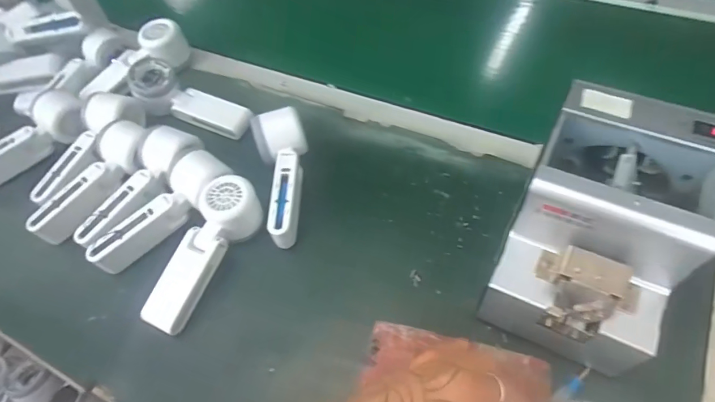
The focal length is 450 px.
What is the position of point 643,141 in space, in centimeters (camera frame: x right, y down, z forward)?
(22.6, -4.7, 36.4)

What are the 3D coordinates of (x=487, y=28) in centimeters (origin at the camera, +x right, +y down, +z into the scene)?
(47.9, -64.0, 170.3)

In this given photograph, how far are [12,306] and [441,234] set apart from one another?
0.500 meters

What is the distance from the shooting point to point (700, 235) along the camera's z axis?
30.2cm

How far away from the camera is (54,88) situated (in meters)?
0.600

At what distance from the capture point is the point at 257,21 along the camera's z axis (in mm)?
1485

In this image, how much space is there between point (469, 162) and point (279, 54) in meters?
1.245

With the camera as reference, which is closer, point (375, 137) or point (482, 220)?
point (482, 220)

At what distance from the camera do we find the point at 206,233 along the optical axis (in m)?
0.454

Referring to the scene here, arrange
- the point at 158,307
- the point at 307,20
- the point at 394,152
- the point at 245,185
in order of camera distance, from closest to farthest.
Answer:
the point at 158,307, the point at 245,185, the point at 394,152, the point at 307,20

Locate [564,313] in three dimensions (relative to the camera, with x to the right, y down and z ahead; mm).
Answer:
(159, 87, 348)

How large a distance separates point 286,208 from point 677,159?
341mm

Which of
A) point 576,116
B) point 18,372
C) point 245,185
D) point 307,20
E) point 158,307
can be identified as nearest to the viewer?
point 576,116

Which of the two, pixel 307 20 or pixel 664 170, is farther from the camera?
pixel 307 20

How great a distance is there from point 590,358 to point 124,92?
0.635m

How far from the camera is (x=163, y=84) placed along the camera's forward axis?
0.581 m

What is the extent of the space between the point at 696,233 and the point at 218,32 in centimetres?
142.4

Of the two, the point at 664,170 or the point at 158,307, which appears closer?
the point at 664,170

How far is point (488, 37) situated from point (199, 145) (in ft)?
4.949

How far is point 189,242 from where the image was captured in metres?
0.448

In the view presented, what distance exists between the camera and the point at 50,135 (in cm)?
56.8

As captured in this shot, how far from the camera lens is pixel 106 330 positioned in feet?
1.466

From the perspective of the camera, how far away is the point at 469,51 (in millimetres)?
1757
